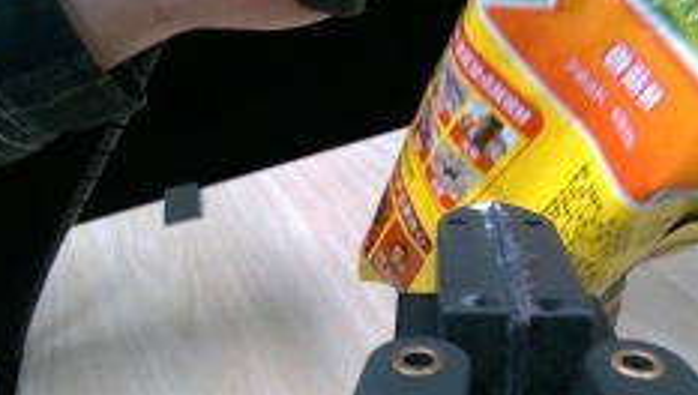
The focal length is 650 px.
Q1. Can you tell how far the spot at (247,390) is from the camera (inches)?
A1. 10.1

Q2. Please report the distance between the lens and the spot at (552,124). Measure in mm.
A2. 146

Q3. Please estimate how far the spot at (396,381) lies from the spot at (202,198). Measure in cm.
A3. 35.8

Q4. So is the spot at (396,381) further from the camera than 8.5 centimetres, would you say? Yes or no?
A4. no

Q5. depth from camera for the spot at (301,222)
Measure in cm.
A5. 36.7

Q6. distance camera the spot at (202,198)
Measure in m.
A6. 0.412

